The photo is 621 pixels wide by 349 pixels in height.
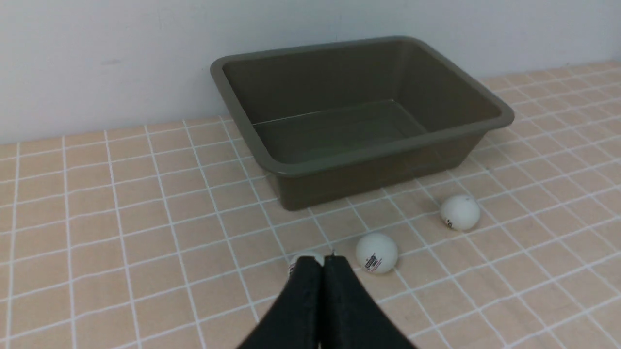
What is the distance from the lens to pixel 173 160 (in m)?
0.520

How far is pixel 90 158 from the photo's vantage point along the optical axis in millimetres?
510

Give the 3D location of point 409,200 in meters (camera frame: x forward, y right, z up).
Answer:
(0.503, 0.112, -0.023)

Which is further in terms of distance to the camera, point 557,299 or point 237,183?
point 237,183

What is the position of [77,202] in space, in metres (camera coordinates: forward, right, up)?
(0.460, -0.245, -0.023)

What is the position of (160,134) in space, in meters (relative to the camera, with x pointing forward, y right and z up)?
(0.555, -0.192, 0.058)

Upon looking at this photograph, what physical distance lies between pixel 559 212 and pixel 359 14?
34.6 centimetres

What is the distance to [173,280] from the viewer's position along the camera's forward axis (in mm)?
400

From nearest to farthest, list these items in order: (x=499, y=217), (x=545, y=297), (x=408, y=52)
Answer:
(x=545, y=297) < (x=499, y=217) < (x=408, y=52)

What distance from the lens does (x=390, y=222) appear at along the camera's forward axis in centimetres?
47.6

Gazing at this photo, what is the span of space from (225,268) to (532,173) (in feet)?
1.308

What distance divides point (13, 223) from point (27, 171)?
78mm

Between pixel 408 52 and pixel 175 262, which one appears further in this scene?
pixel 408 52

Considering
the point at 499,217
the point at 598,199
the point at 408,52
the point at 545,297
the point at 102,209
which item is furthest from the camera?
the point at 408,52

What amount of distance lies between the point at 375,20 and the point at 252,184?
28.3 centimetres

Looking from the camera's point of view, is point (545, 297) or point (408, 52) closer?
point (545, 297)

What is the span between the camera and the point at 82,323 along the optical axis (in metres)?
0.363

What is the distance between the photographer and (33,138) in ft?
1.746

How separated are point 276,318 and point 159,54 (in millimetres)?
500

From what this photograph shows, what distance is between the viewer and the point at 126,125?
0.566 m

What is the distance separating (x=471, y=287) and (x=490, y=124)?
0.575 ft

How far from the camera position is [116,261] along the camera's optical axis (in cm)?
41.1

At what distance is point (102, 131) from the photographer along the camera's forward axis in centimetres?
54.8
